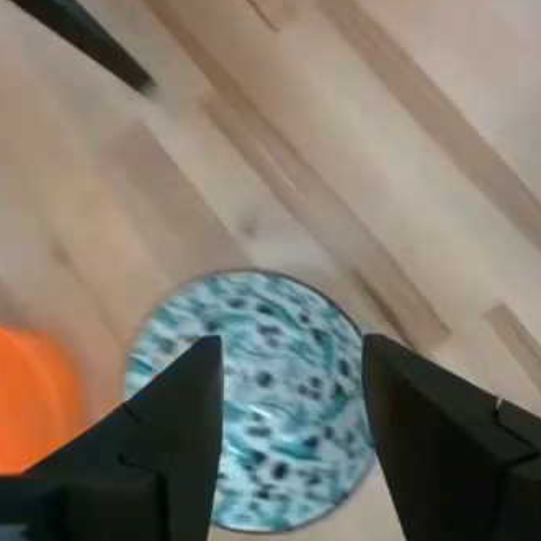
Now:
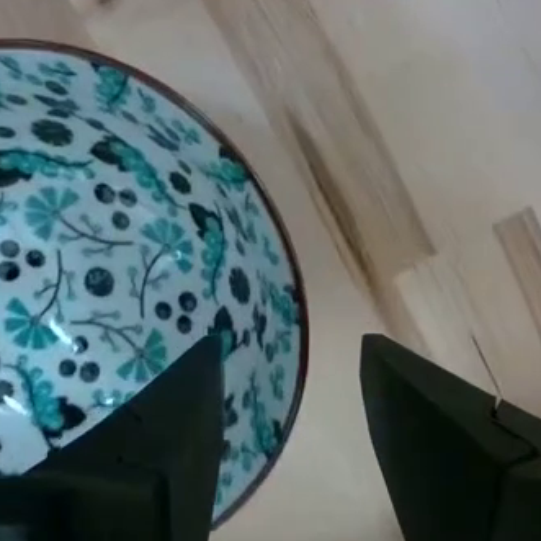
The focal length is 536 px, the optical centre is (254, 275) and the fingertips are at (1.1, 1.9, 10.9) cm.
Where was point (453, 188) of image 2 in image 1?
[454, 296]
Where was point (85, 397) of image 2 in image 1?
[265, 447]
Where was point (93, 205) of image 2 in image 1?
[257, 336]
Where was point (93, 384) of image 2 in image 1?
[270, 440]
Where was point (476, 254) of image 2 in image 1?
[476, 331]
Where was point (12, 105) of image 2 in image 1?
[216, 295]
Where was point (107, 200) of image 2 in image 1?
[264, 333]
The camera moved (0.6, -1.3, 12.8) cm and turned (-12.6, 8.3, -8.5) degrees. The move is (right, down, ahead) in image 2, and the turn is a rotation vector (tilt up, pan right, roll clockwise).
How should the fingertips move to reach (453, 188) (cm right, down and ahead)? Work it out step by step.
Match in image 1: (454, 296)
Lens distortion: small
With the camera's turn undone = (454, 296) rotated by (12.6, -8.3, 8.5) degrees = (375, 202)
Parallax in x = 375 - 453 = -78 px
Pixels from centre = 375 - 254 = 121 px
Depth = (focal length × move right - pixels from centre × move ahead) / parallax = (536 × 0.6 - 121 × 12.8) / (-78) = (321.6 - 1548.8) / (-78) = -1227.2 / (-78) = 15.7 cm
Right of the camera = (x - centre x) × depth / focal length = (453 - 254) × 15.7 / 536 = 5.8 cm
Down from the camera = (y - centre y) × depth / focal length = (188 - 275) × 15.7 / 536 = -2.5 cm
Offset = (right, down, depth) - fingertips = (5.8, -2.5, 15.7) - (1.1, 1.9, 10.9) = (4.7, -4.4, 4.8) cm
Between the fingers? no
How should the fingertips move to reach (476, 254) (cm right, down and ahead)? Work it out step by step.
Match in image 1: (476, 331)
Lens distortion: small
With the camera's turn undone = (476, 331) rotated by (12.6, -8.3, 8.5) degrees = (387, 238)
Parallax in x = 387 - 476 = -89 px
Pixels from centre = 387 - 254 = 133 px
Depth = (focal length × move right - pixels from centre × move ahead) / parallax = (536 × 0.6 - 133 × 12.8) / (-89) = (321.6 - 1702.4) / (-89) = -1380.8 / (-89) = 15.5 cm
Right of the camera = (x - centre x) × depth / focal length = (476 - 254) × 15.5 / 536 = 6.4 cm
Down from the camera = (y - centre y) × depth / focal length = (254 - 275) × 15.5 / 536 = -0.6 cm
Offset = (right, down, depth) - fingertips = (6.4, -0.6, 15.5) - (1.1, 1.9, 10.9) = (5.3, -2.5, 4.6) cm
Between the fingers? no
